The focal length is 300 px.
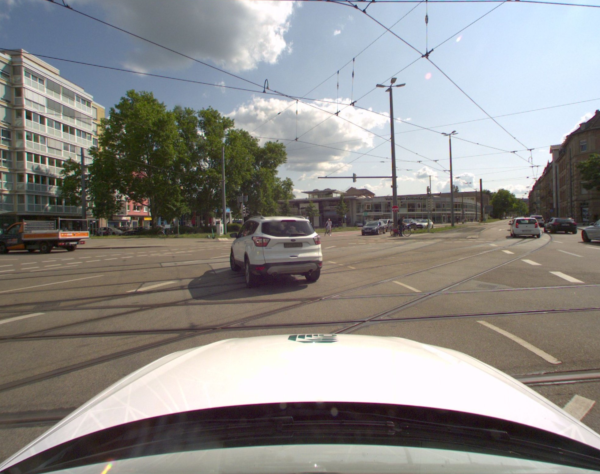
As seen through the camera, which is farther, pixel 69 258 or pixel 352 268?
pixel 69 258

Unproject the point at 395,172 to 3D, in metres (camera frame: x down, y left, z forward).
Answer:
(-5.78, -8.66, 26.34)

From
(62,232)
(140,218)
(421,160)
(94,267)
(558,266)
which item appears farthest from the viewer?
(140,218)

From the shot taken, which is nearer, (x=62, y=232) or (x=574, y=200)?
(x=62, y=232)

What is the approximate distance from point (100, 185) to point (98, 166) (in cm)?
391

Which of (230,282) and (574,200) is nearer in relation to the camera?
(230,282)

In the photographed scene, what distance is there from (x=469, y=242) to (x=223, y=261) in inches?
561

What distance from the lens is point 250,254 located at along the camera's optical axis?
6.69m

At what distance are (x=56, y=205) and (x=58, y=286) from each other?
4528 centimetres

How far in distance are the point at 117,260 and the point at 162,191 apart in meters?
40.4

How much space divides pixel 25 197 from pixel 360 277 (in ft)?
158

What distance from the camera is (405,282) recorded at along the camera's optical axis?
700 centimetres

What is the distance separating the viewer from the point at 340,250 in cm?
1529

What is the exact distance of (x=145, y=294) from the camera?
6.71 meters

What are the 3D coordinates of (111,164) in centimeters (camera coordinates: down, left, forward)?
(-916, 2402, 3834)

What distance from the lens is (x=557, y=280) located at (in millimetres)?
6647

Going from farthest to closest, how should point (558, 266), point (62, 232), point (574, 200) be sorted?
point (574, 200)
point (62, 232)
point (558, 266)

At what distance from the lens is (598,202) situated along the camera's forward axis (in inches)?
1838

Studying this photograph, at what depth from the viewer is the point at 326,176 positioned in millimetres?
30456

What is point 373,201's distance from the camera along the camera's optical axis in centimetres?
7481

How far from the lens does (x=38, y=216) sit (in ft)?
133

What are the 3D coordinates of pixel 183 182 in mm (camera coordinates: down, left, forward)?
(-8000, 16982, 43838)

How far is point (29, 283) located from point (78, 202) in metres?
38.0
